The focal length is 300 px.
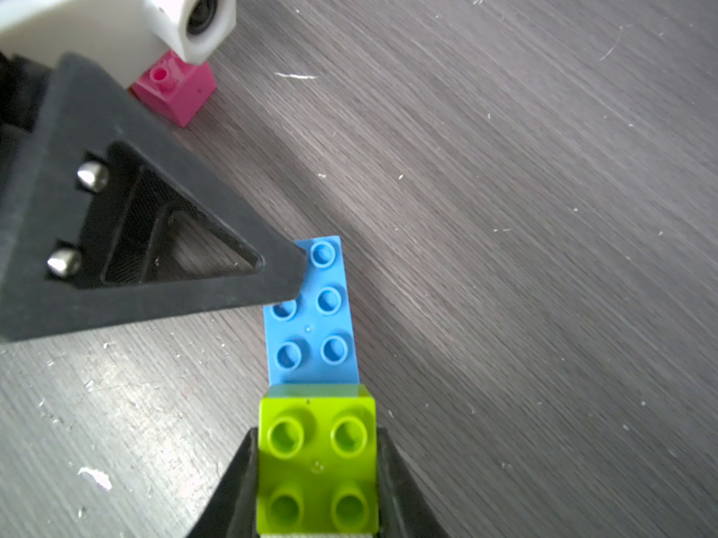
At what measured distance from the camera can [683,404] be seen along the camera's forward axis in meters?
0.155

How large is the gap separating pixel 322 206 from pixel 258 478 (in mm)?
114

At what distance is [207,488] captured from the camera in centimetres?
12.4

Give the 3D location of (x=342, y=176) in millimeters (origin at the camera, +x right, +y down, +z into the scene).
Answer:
(-10, -46, 161)

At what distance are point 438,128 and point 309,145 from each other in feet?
0.236

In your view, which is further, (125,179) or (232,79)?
(232,79)

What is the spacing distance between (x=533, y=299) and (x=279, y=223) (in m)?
0.131

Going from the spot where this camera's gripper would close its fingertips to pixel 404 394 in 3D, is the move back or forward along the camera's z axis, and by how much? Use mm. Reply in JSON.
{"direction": "forward", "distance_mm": 47}

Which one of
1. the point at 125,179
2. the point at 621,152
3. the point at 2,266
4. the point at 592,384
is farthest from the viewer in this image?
the point at 621,152

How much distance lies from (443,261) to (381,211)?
0.129ft

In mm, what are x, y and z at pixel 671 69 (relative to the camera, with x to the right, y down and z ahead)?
(180, -109, 197)

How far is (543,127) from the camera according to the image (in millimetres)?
180

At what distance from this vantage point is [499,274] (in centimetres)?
15.9

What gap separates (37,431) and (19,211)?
12.3 centimetres

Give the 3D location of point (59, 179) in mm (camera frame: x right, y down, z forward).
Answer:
(-69, -20, 63)

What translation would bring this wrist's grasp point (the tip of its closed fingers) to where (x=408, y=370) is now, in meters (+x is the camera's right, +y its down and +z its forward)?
(0.032, -0.007, 0.049)

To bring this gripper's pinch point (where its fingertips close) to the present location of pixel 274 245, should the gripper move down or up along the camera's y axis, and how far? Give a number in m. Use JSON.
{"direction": "up", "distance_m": 0.058}

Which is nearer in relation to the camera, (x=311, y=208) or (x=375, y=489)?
(x=375, y=489)

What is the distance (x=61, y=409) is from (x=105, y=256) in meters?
0.099

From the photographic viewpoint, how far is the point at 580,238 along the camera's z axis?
0.167m

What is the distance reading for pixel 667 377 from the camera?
0.513ft

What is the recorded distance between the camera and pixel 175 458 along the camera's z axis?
0.408ft

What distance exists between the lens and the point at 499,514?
13.6 cm

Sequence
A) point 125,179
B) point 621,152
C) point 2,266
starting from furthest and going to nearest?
1. point 621,152
2. point 125,179
3. point 2,266

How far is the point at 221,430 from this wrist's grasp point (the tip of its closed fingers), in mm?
64

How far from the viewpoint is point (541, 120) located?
18.1cm

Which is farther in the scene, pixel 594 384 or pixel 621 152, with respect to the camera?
pixel 621 152
